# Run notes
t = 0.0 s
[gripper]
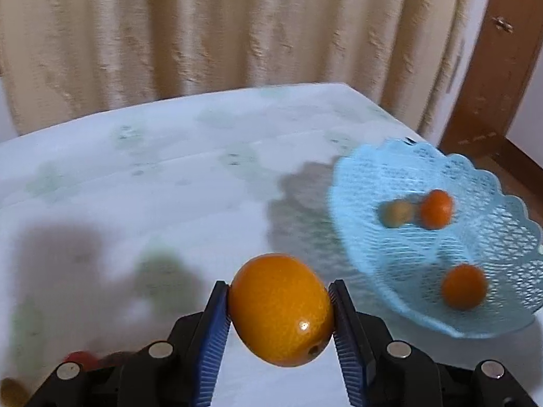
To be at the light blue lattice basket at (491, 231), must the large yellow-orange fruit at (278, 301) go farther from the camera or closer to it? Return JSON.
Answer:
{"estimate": "farther"}
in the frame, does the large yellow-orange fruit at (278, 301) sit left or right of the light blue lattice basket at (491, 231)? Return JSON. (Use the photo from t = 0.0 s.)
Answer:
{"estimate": "left"}
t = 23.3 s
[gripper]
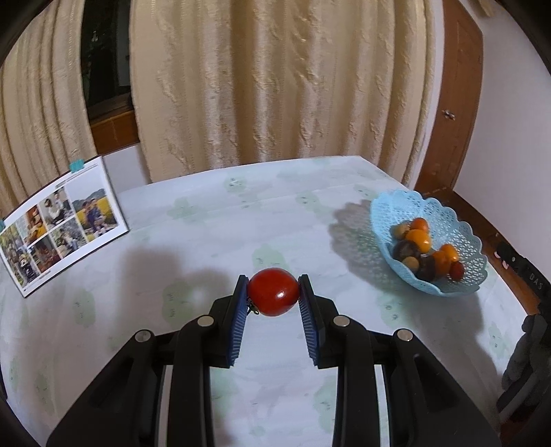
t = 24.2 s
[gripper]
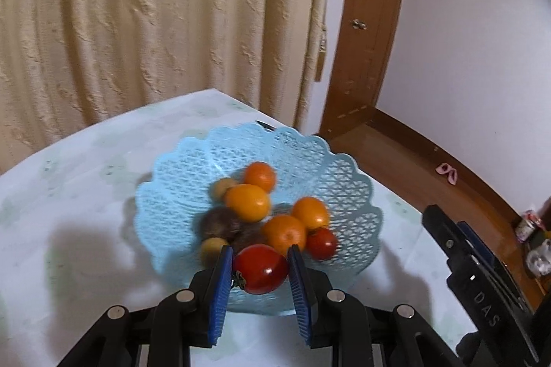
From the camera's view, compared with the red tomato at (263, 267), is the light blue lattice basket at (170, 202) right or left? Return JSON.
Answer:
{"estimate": "left"}
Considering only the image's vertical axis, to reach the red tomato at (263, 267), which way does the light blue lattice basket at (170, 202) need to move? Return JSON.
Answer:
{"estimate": "down"}
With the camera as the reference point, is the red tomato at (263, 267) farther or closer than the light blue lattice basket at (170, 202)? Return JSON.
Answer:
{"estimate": "closer"}
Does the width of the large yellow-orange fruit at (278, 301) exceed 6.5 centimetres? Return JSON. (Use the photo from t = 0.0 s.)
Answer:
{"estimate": false}
